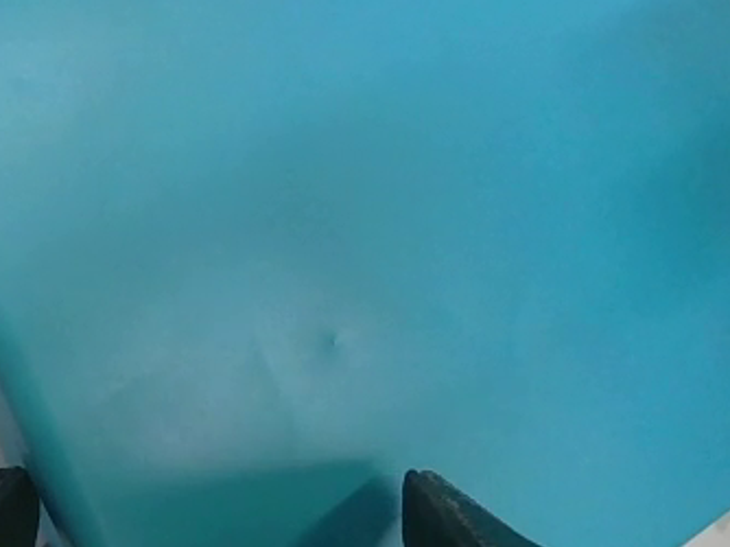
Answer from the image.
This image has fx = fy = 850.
**Which lies at a shorter distance from the camera: the surface at [130, 491] or the surface at [398, 213]?
(1) the surface at [398, 213] (2) the surface at [130, 491]**
2

**The surface at [18, 298]: less than 21 cm from camera?
(1) No (2) Yes**
2

**From the camera's viewpoint, is the surface at [409, 246] closer in than the surface at [613, 189]?
(1) No (2) Yes**
2

**Tell me the distance from the camera to the tin located at [293, 145].
(1) 7.1 cm (2) 14.2 cm**
2

**How far does the camera sit from the surface at [171, 108]?
(1) 13.0 cm (2) 7.0 cm (3) 24.4 cm**
1

**How far from the tin located at [293, 145] is the surface at [398, 213]?**
2.4 cm

**Quick one: depth of the surface at [335, 158]?
(1) 26.6 cm (2) 8.0 cm (3) 14.6 cm (4) 48.5 cm**
3

